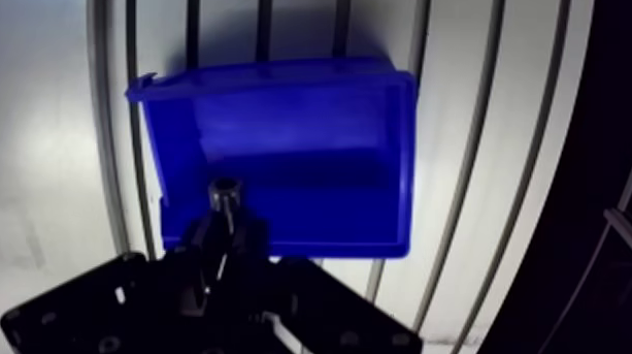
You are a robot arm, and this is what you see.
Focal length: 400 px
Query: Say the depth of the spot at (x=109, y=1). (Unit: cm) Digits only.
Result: 24.0
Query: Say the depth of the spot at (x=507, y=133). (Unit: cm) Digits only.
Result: 25.5
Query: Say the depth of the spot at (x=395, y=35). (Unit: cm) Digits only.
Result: 23.7
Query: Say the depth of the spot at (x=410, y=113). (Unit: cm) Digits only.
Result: 18.4
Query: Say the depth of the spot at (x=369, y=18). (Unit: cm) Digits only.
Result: 23.4
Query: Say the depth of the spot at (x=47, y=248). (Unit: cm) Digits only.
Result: 33.5
